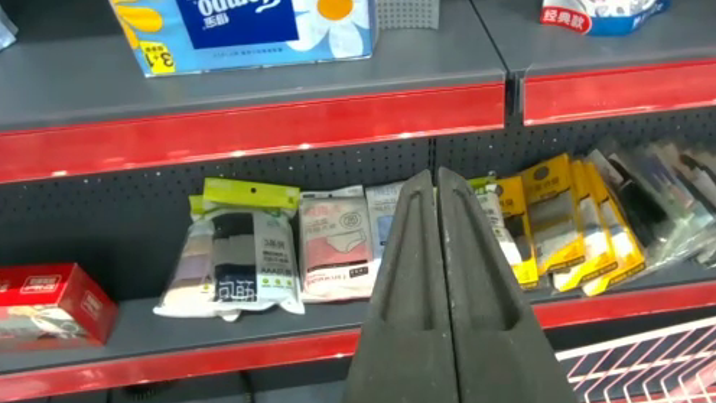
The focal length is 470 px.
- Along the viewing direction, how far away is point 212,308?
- 71.9 cm.
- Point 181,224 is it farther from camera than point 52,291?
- Yes.
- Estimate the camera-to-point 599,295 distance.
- 75.8 cm.
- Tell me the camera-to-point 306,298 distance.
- 74.2 cm.
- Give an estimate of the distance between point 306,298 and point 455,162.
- 35.3 cm.
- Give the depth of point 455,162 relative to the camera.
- 84.4 cm.
